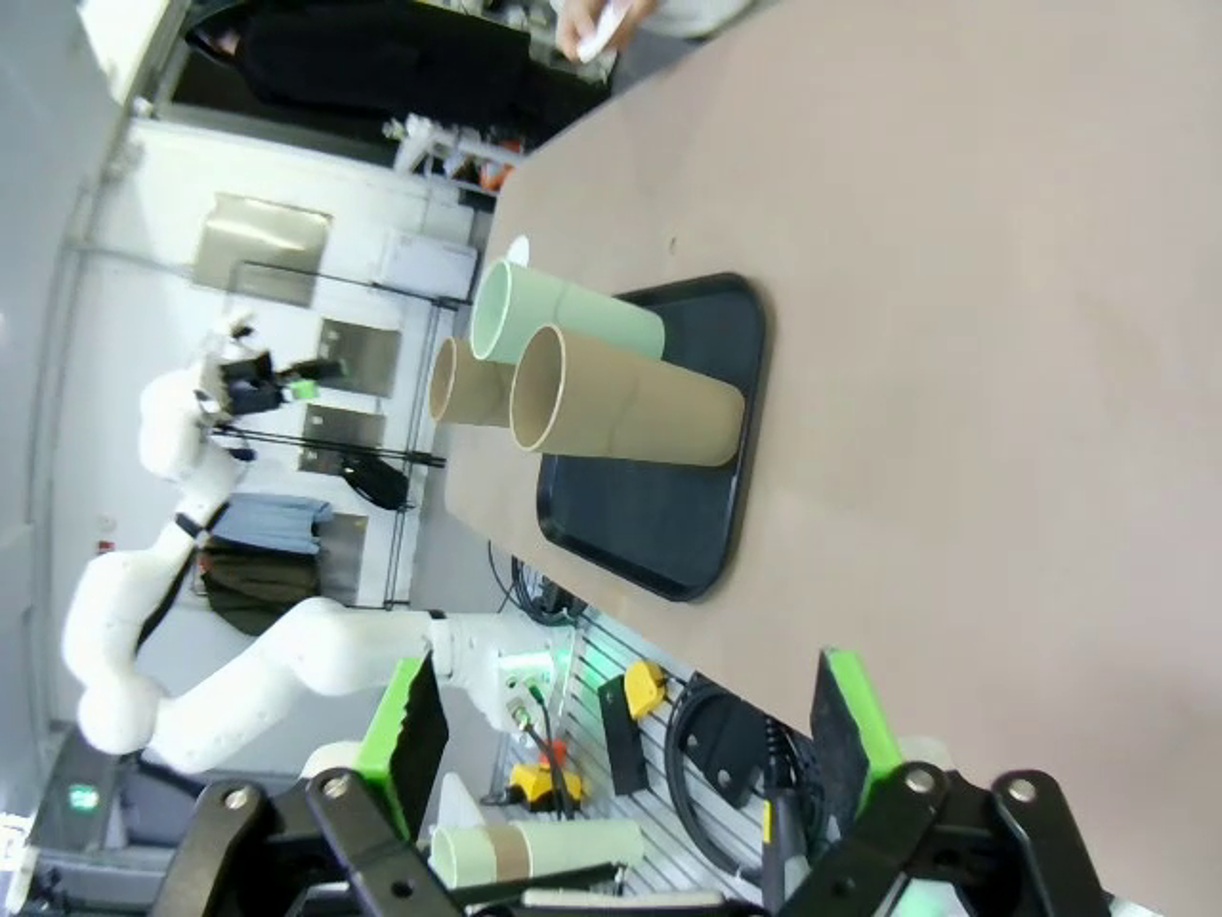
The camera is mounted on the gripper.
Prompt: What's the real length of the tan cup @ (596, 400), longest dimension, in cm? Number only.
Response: 16.6

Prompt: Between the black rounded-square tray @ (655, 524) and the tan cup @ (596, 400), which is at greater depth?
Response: black rounded-square tray

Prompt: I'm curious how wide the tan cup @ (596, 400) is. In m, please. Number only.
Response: 0.070

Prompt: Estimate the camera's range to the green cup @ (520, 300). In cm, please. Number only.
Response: 52.7

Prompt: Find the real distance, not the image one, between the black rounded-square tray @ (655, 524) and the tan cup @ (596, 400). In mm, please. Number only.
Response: 194

